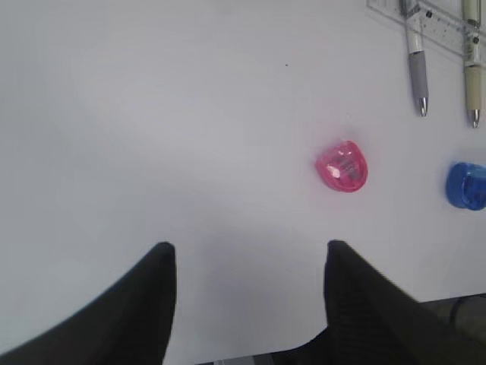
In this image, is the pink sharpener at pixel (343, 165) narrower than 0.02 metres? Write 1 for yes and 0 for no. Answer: 0
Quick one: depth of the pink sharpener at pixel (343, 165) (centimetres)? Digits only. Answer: 31.2
